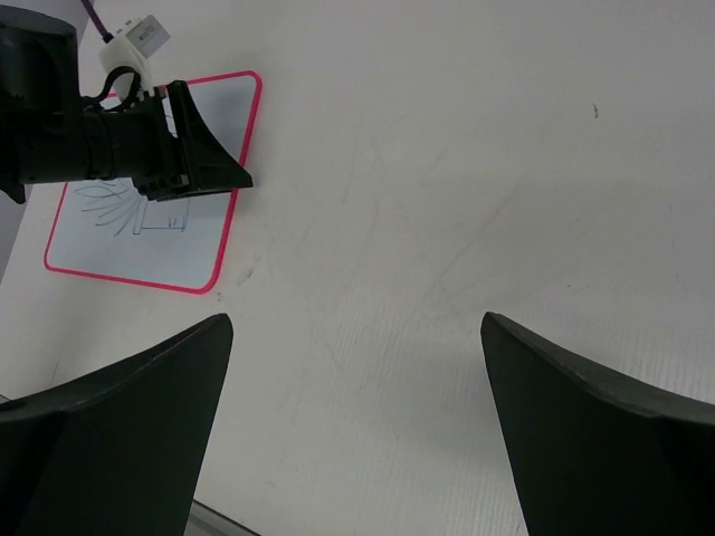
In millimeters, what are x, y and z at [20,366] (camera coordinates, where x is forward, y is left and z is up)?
(612, 479, -132)

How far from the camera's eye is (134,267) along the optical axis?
54.7 centimetres

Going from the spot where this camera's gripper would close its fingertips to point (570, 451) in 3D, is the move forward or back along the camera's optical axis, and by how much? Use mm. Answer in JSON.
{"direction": "back", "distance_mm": 61}

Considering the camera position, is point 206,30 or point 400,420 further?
point 206,30

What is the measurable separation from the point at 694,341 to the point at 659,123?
0.16 m

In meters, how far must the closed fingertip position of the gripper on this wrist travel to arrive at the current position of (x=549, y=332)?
0.23

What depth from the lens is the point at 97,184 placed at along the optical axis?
623 mm

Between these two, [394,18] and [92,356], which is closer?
[394,18]

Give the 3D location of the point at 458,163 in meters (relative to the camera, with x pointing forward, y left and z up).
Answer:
(0.387, -0.089, 0.098)

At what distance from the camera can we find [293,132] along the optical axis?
480 mm

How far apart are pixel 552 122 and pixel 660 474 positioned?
1.163 feet

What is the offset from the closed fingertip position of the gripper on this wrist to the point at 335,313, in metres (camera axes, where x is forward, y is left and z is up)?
(0.259, 0.020, -0.019)

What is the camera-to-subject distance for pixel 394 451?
0.36 metres

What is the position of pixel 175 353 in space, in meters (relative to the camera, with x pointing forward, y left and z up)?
(0.107, 0.045, -0.020)

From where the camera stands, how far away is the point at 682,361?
0.942 feet

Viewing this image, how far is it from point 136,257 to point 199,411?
491 millimetres

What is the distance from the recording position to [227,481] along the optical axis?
42.1 cm

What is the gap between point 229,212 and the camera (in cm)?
49.5

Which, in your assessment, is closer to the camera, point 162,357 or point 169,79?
point 162,357

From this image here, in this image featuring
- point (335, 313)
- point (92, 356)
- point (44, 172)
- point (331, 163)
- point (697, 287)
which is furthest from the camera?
point (92, 356)

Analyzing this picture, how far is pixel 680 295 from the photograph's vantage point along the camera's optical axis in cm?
29.5

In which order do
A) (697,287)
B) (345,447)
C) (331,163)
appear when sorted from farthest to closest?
(331,163) > (345,447) > (697,287)

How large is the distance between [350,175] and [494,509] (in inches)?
12.36

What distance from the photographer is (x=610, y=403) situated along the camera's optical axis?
0.247ft

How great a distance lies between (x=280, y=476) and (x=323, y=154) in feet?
1.04

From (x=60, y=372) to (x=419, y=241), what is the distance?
0.51 meters

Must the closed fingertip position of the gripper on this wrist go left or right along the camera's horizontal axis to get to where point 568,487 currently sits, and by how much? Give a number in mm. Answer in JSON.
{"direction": "right", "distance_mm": 45}
